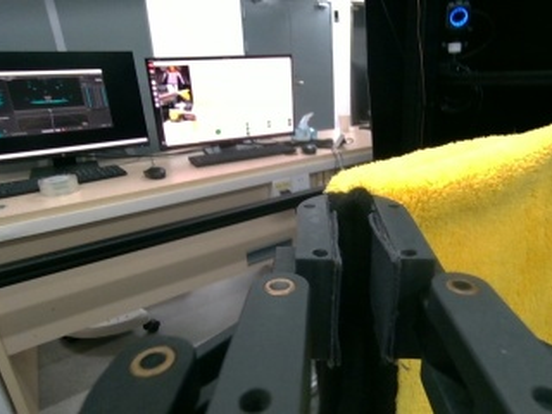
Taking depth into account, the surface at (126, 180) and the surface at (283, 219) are 2.0ft apart.
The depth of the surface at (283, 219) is 5.1ft.
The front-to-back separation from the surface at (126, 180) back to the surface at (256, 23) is 9.4ft.
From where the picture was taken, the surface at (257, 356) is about 0.2ft away.
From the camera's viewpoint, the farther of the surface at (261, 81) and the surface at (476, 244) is the surface at (261, 81).
